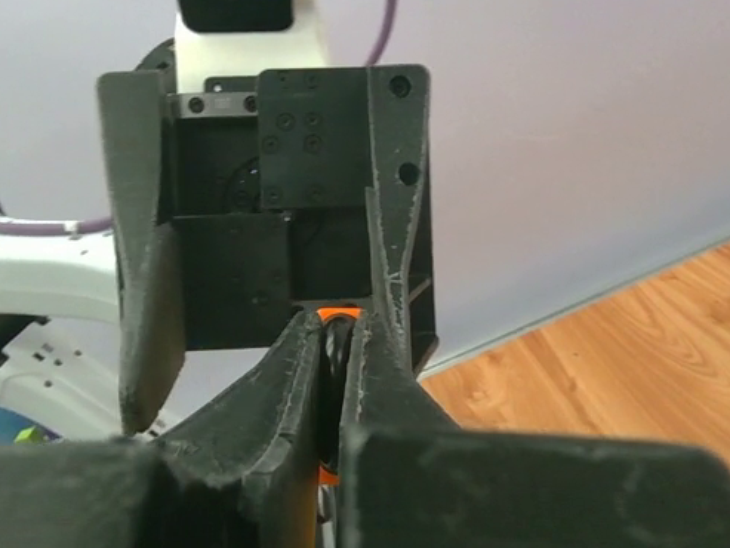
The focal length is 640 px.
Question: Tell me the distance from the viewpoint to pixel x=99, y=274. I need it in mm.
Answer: Maybe 373mm.

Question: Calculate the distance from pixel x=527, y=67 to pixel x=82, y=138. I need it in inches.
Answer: Close to 19.4in.

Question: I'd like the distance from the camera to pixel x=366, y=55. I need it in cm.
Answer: Around 68.3cm.

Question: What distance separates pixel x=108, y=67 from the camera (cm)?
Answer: It's roughly 63.5cm from the lens.

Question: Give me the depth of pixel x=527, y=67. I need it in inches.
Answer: 28.0in, roughly.

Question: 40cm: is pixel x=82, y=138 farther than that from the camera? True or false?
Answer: true

